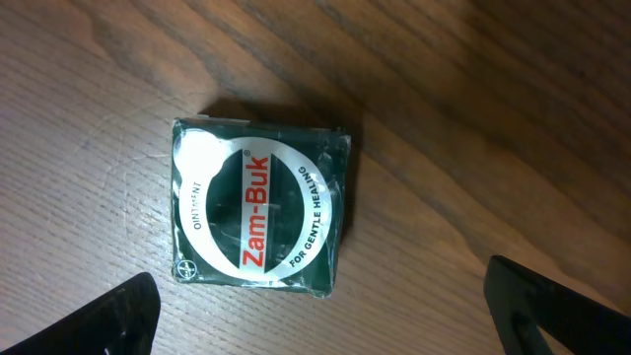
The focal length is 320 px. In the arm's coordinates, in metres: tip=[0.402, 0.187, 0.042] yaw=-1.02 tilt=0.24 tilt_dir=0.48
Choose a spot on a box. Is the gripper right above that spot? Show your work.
Box: pixel (262, 219)
Spot straight below the gripper: (311, 255)
Gap right in the image ~ -0.018 m
Gap up in the image ~ 0.015 m
Image right, in the arm's axes = (cos(yaw), sin(yaw)) = (cos(-1.02), sin(-1.02)) = (0.523, -0.852)
Image up, in the arm's axes = (-sin(yaw), cos(yaw)) = (0.852, 0.523)
Move = gap right * image right + gap up * image up = -0.018 * (0.523, -0.852) + 0.015 * (0.852, 0.523) = (0.003, 0.023) m
New position = tip + move = (0.402, 0.187) + (0.003, 0.023) = (0.405, 0.210) m
Length of the move = sqrt(0.003**2 + 0.023**2) = 0.023 m
Lined up (within 0.02 m)? 0.023 >= 0.02, so no
